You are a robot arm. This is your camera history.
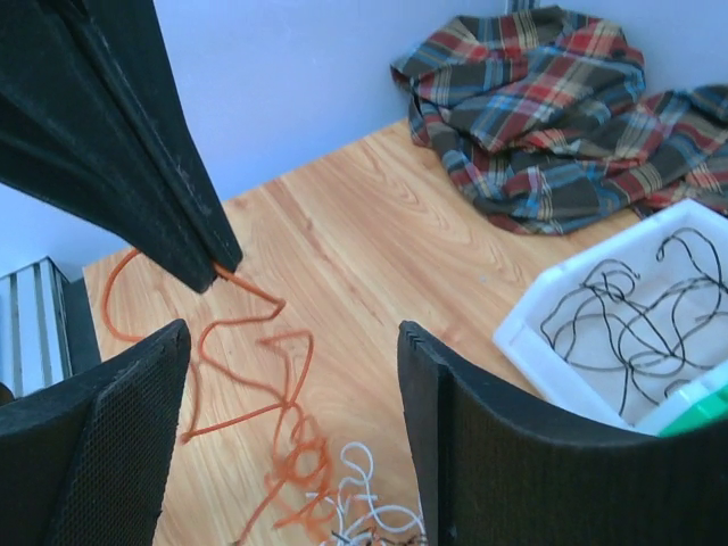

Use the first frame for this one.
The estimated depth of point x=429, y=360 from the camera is 11.2cm.
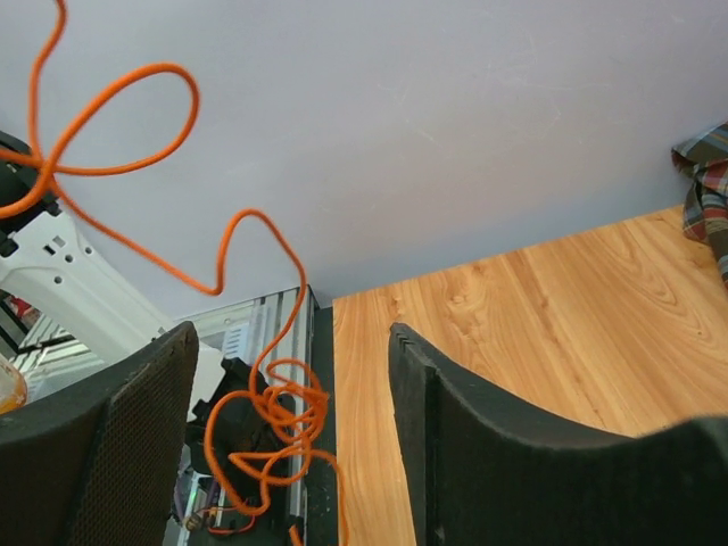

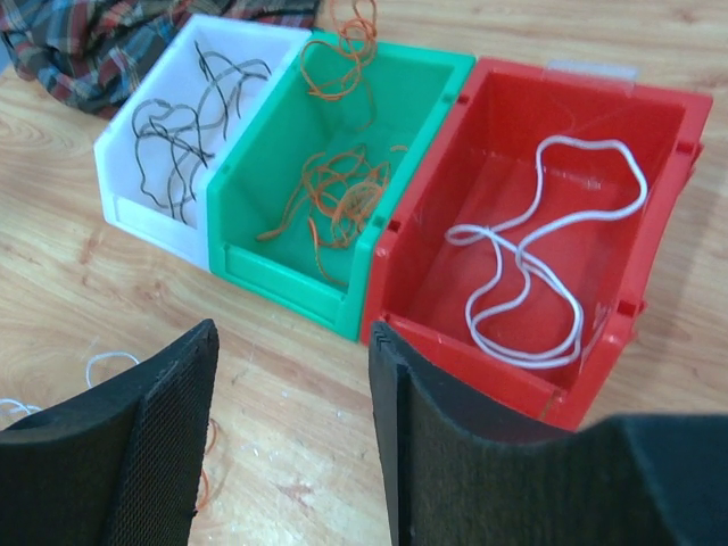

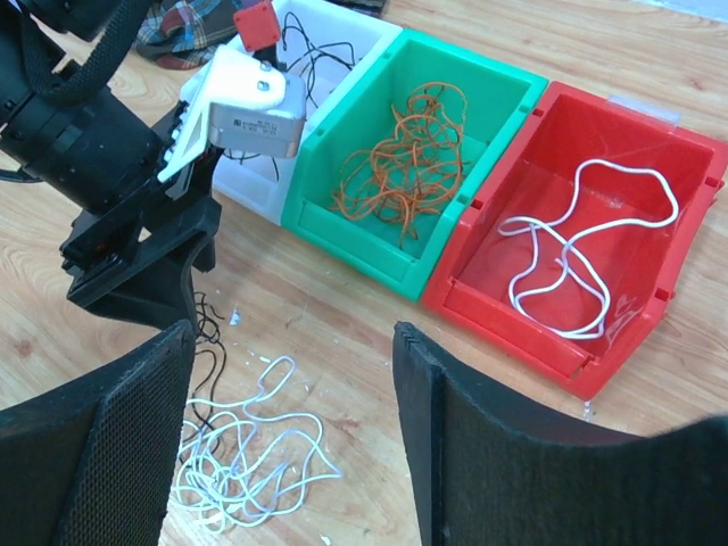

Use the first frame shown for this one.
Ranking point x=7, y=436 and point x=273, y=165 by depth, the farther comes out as point x=273, y=165.
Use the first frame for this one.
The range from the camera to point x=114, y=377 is 9.2cm.
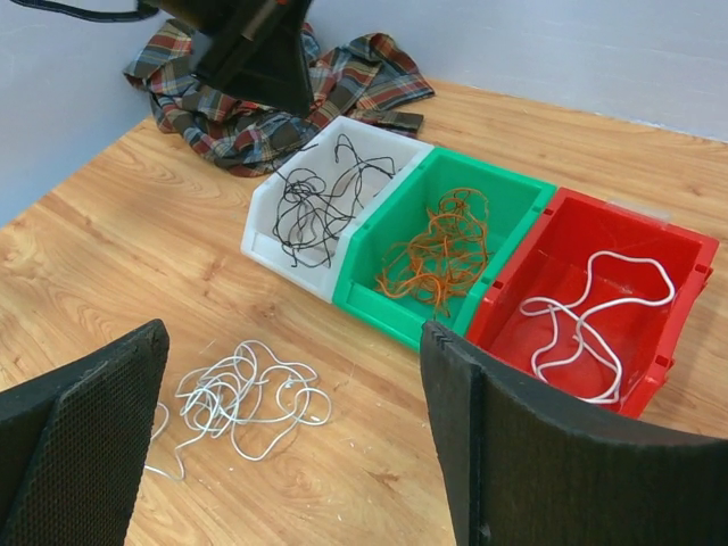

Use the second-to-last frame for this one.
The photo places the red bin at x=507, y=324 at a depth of 32.0cm.
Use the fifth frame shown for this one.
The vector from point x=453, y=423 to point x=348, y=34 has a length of 73.3cm.
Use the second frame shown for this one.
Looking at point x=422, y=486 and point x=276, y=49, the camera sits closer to point x=422, y=486.
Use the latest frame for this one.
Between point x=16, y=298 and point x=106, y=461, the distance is 55.0cm.
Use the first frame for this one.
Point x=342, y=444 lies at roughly 38.1cm from the camera.
